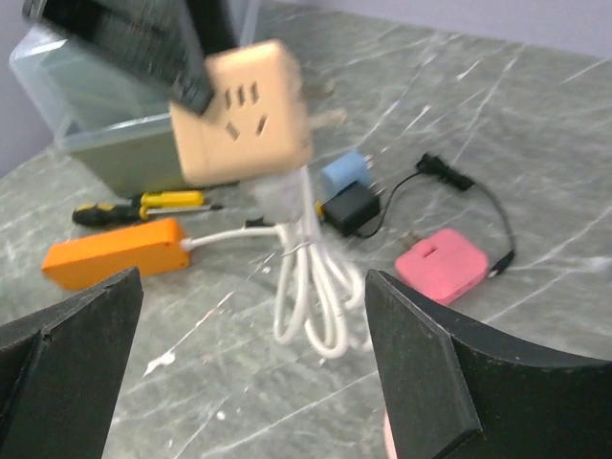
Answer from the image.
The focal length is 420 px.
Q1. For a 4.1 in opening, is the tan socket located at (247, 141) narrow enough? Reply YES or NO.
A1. YES

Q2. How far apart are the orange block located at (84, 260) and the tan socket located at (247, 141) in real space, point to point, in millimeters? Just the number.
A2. 322

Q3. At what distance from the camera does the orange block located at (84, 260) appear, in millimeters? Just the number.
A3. 439

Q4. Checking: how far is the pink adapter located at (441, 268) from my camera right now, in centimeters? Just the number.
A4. 35.1

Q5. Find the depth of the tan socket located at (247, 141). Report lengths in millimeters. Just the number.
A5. 187

